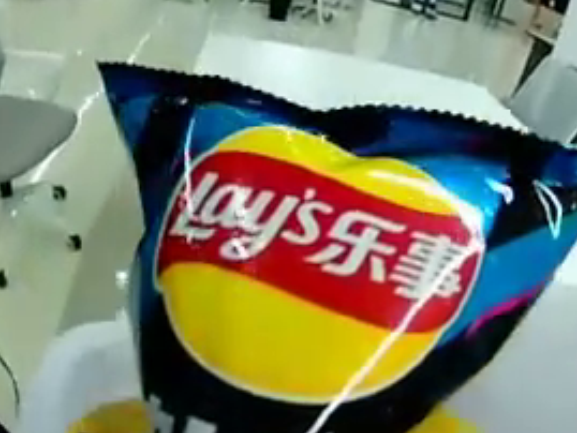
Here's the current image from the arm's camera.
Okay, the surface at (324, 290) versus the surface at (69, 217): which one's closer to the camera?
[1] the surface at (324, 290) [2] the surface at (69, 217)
[1]
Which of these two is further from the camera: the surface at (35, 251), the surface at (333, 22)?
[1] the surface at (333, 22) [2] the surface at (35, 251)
[1]
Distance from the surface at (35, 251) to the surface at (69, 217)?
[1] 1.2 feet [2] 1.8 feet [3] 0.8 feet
[3]
